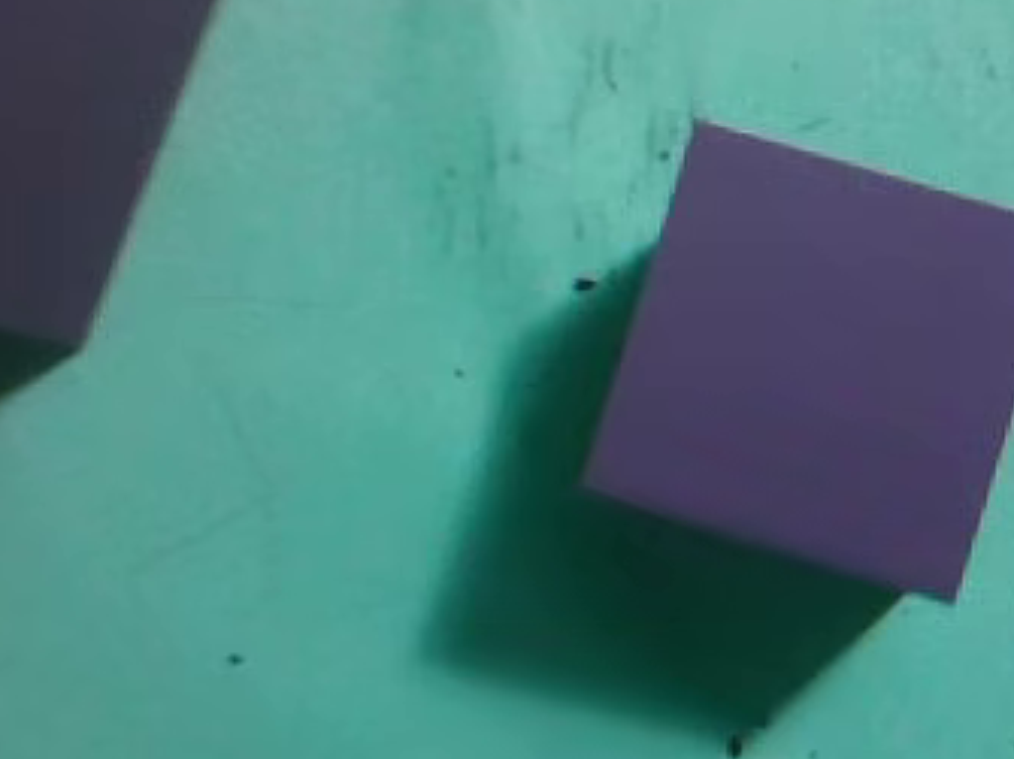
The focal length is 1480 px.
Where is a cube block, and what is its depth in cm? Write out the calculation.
Position in the image: (830, 358)
Edges: (766, 545), (884, 173)
Size in the image = sqrt((884 - 766)**2 + (545 - 173)**2) = 390 px
Actual size ~ 5.6 cm
Depth = focal length * actual size / size in the image = 1480 * 5.6 / 390 = 21.3 cm
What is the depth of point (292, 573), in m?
0.263
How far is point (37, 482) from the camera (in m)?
0.267
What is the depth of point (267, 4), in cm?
26.9
